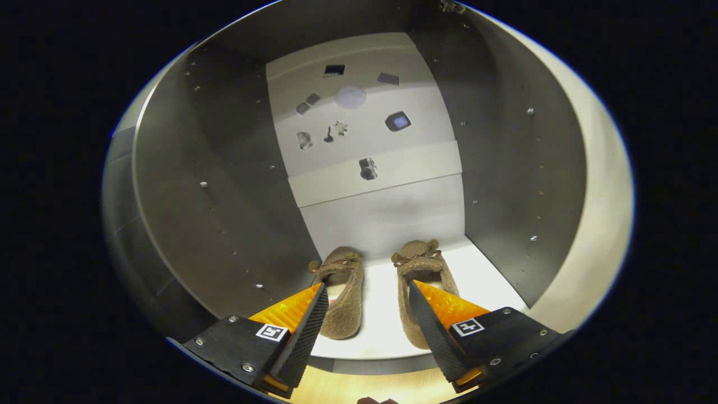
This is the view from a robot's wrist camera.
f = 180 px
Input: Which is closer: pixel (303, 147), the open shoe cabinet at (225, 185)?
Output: Depth-wise, of pixel (303, 147) and the open shoe cabinet at (225, 185), the nearer is the open shoe cabinet at (225, 185).
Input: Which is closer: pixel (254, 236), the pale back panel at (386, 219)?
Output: Depth-wise, of pixel (254, 236) and the pale back panel at (386, 219), the nearer is pixel (254, 236).
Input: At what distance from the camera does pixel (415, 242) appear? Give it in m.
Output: Along the camera's viewing axis, pixel (415, 242) is 0.34 m out.
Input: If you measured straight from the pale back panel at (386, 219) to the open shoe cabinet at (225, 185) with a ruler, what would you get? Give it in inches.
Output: The 3D distance between the pale back panel at (386, 219) and the open shoe cabinet at (225, 185) comes to 11 in.
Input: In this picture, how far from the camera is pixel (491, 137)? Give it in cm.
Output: Pixel (491, 137) has a depth from the camera of 19 cm.
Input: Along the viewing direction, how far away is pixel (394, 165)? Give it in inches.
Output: Pixel (394, 165) lies at roughly 13 in from the camera.
